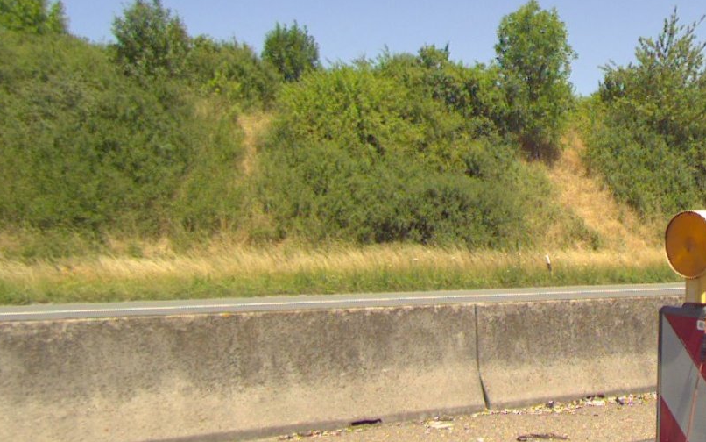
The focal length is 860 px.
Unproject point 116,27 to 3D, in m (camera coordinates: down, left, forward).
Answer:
(-6.19, 7.62, 30.96)

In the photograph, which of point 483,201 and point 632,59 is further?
point 632,59

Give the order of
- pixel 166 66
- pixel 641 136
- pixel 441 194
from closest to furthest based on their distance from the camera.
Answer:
pixel 441 194 < pixel 166 66 < pixel 641 136

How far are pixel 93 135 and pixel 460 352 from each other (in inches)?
891

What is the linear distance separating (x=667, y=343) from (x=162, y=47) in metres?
25.9

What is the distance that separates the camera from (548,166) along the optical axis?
36697 mm

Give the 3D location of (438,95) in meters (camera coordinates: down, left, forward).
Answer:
(-4.64, -3.31, 33.01)

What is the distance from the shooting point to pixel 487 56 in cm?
3746

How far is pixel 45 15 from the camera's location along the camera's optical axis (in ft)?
118

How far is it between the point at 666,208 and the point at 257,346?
31.8m

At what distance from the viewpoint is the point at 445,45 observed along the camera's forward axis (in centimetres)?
3580

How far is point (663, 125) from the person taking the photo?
128 feet

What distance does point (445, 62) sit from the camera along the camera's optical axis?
116 feet

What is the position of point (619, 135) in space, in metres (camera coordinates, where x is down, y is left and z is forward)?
(-3.76, -12.15, 37.97)

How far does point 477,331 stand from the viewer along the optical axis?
6.83 meters

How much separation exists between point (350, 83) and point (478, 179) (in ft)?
20.6

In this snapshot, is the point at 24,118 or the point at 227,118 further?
the point at 227,118

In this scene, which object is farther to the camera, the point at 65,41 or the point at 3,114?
the point at 65,41

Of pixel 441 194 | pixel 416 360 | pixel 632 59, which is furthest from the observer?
pixel 632 59

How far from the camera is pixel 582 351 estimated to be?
7128 mm

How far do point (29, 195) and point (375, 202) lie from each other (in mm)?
9755

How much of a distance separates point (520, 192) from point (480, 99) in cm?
416

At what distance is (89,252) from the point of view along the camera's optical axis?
79.4 ft
